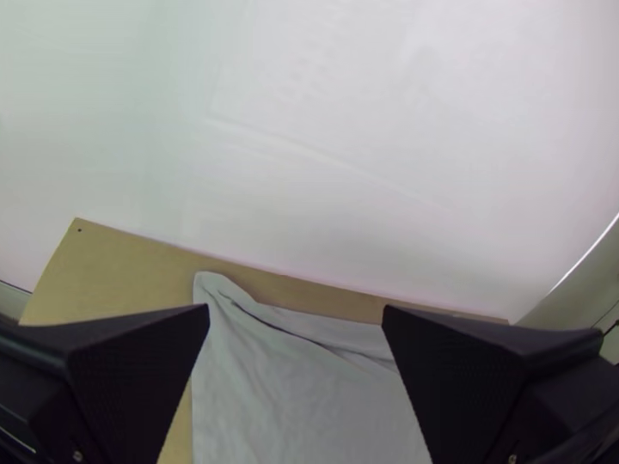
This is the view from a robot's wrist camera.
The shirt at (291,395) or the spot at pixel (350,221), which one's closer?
shirt at (291,395)
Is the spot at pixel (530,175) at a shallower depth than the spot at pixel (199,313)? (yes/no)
No.
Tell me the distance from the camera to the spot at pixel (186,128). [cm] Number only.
36.1
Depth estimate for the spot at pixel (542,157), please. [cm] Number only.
45.4
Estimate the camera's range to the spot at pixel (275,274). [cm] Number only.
54.8
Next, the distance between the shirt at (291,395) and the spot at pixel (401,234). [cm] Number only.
34.3
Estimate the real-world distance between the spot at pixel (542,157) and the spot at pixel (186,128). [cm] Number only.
64.8
